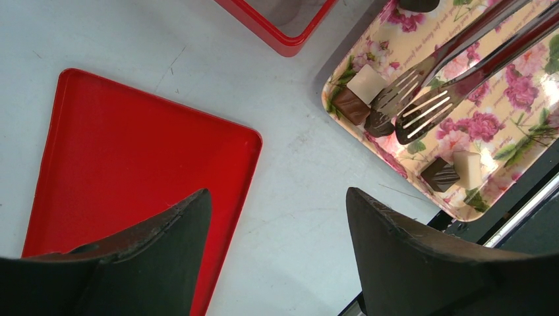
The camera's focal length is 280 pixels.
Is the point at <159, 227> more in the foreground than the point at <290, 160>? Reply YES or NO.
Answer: YES
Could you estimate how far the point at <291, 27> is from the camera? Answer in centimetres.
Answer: 26.5
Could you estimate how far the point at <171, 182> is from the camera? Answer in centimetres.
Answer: 29.3
